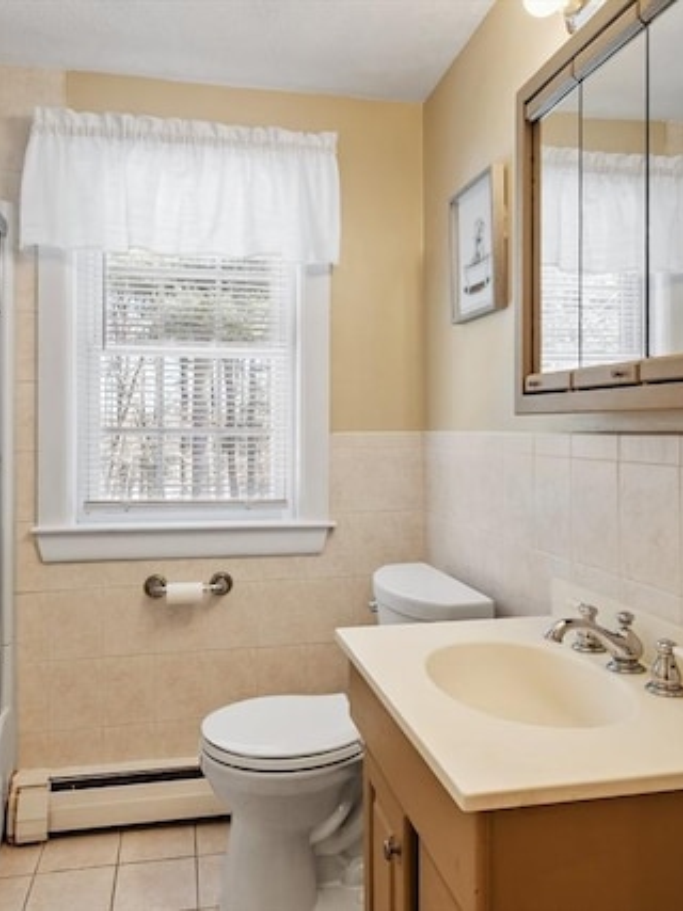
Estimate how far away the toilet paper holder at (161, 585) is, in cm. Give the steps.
Endpoints: (142, 587), (233, 583)
Physical size ≈ 29.3 cm
Size in the image = √((233 - 142)² + (587 - 583)²) = 91 px
Focal length ≈ 720 px
Distance = focal length · physical size / size in the image = 720 · 29.3 / 91 = 231.8 cm
